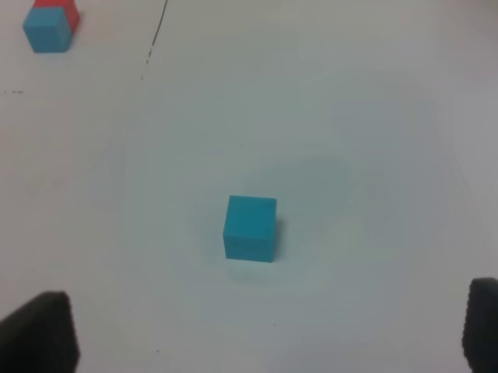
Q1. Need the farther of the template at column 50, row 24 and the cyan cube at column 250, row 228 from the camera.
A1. the template

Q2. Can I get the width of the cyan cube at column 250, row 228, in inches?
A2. 1.7 inches

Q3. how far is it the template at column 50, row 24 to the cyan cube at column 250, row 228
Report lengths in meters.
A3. 0.395 meters

